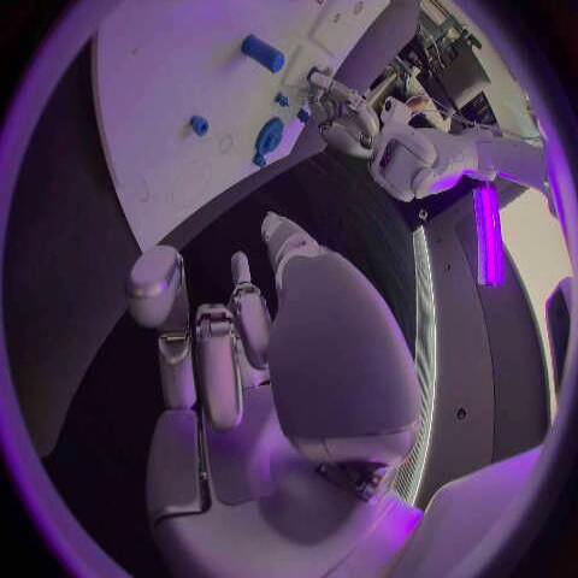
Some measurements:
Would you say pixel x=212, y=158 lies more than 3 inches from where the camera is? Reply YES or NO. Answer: YES
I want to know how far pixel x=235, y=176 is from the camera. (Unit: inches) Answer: roughly 10.1 inches
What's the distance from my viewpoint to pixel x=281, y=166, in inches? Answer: roughly 16.6 inches
